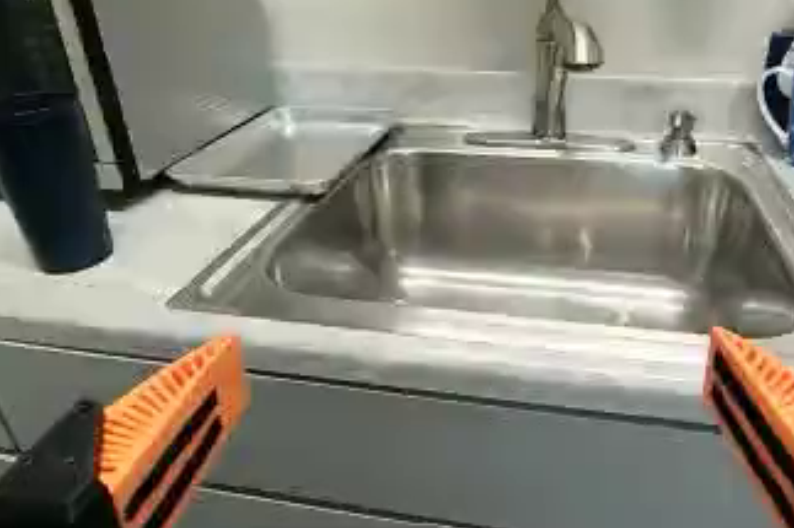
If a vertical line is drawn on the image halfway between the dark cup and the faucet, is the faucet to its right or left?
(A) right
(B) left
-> (A) right
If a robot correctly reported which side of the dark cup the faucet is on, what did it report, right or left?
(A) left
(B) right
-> (B) right
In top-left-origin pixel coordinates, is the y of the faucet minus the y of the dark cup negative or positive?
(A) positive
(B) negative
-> (B) negative
